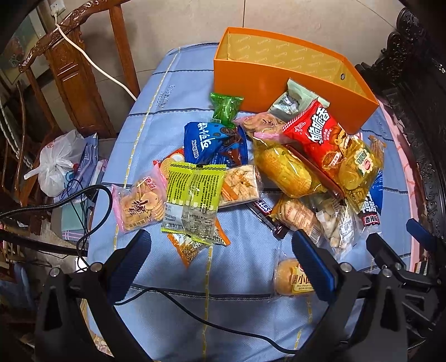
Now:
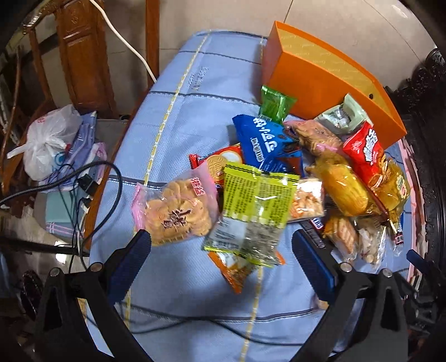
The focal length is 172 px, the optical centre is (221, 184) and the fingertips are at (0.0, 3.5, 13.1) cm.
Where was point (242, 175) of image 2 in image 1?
[181, 170]
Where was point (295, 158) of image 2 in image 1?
[233, 150]
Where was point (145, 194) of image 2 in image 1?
[119, 193]
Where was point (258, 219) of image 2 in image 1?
[191, 203]
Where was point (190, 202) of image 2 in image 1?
[147, 194]
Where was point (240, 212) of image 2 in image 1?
[177, 198]
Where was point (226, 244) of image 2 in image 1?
[175, 225]
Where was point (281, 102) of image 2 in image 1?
[228, 103]
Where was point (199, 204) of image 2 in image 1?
[154, 195]
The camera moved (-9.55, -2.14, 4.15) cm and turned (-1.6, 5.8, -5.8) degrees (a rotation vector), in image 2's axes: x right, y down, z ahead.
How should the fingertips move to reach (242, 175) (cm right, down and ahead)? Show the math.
Same point in image 1: (181, 170)
Lens distortion: small
With the camera's turn undone = (181, 170) rotated by (1.6, -5.8, 5.8) degrees = (164, 160)
Parallax in x = 164 - 242 = -78 px
Pixels from centre = 164 - 221 = -57 px
Depth = (focal length * move right - pixels from centre * move ahead) / parallax = (172 * (-9.55) - (-57) * 4.15) / (-78) = (-1642.6 - (-236.55)) / (-78) = -1406.05 / (-78) = 18.0 cm
Right of the camera = (x - centre x) * depth / focal length = (242 - 221) * 18.0 / 172 = 2.2 cm
Down from the camera = (y - centre y) * depth / focal length = (175 - 184) * 18.0 / 172 = -0.9 cm
From the fingertips = (right, down, depth) - fingertips = (2.2, -0.9, 18.0) - (0.0, 3.5, 13.1) = (2.2, -4.4, 4.9) cm
Would closing now pinch that exact spot? no
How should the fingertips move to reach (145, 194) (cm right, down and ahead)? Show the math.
Same point in image 1: (119, 193)
Lens distortion: too large to triangulate
Depth by eye ≈ 19.0 cm
Right of the camera ≈ -9.1 cm
Down from the camera ≈ 1.3 cm
From the fingertips = (right, down, depth) - fingertips = (-9.1, 1.3, 19.0) - (0.0, 3.5, 13.1) = (-9.1, -2.2, 5.9) cm
Would closing now pinch that exact spot? no
